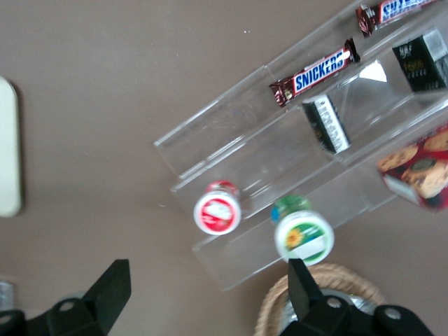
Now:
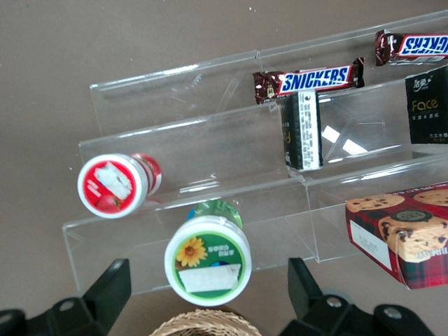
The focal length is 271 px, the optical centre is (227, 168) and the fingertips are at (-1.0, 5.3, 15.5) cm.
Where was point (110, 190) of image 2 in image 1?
[219, 217]
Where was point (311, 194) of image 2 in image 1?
[349, 167]
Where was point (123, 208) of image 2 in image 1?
[231, 225]
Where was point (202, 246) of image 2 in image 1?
[297, 233]
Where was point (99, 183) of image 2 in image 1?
[210, 215]
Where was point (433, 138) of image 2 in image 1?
[429, 89]
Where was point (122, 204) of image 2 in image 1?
[229, 222]
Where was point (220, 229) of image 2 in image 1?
[303, 219]
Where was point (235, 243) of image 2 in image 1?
[316, 224]
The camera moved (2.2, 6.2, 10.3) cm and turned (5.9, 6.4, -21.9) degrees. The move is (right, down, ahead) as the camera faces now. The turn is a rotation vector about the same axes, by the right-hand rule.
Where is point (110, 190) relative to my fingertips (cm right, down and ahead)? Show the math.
Match in image 1: (219, 217)
Lens distortion: small
With the camera's turn undone = (219, 217) rotated by (-5.9, -6.4, 21.9) degrees = (165, 234)
Shift in x = 165 − 110 = 55 px
Pixels from centre = 165 − 227 = -62 px
Depth = (focal length × move right − pixels from centre × move ahead) ÷ shift = (271 × 2.2 − (-62) × 10.3) ÷ 55 = (596.2 − (-638.6)) ÷ 55 = 1234.8 ÷ 55 = 22.5 cm
Right of the camera = (x − centre x) × depth ÷ focal length = (110 − 227) × 22.5 ÷ 271 = -9.7 cm
Down from the camera = (y − centre y) × depth ÷ focal length = (190 − 168) × 22.5 ÷ 271 = 1.8 cm
Offset = (right, down, depth) − fingertips = (-9.7, 1.8, 22.5) − (-1.0, 5.3, 15.5) = (-8.7, -3.5, 7.0) cm
Would the fingertips close on that exact spot? no
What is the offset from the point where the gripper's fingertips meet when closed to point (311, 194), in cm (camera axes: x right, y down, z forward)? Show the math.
Match in image 1: (349, 167)
Lens distortion: small
With the camera's turn undone = (349, 167) rotated by (-5.9, -6.4, 21.9) degrees = (303, 233)
Shift in y = 233 − 194 = 39 px
Pixels from centre = 233 − 168 = 65 px
Depth = (focal length × move down − pixels from centre × move ahead) ÷ shift = (271 × 6.2 − 65 × 10.3) ÷ 39 = (1680.2 − 669.5) ÷ 39 = 1010.7 ÷ 39 = 25.9 cm
Right of the camera = (x − centre x) × depth ÷ focal length = (311 − 227) × 25.9 ÷ 271 = 8.0 cm
Down from the camera = (y − centre y) × depth ÷ focal length = (194 − 168) × 25.9 ÷ 271 = 2.5 cm
Offset = (right, down, depth) − fingertips = (8.0, 2.5, 25.9) − (-1.0, 5.3, 15.5) = (9.0, -2.8, 10.4) cm
Would the fingertips close on that exact spot? no
